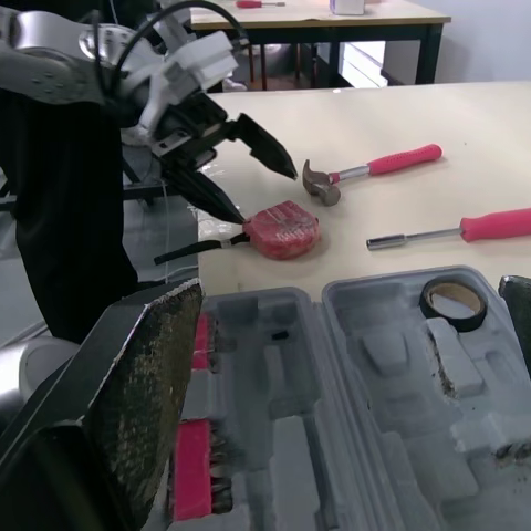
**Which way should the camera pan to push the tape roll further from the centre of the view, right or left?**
Left

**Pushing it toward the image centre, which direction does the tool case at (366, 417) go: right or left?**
Left

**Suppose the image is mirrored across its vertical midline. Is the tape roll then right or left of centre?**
Left

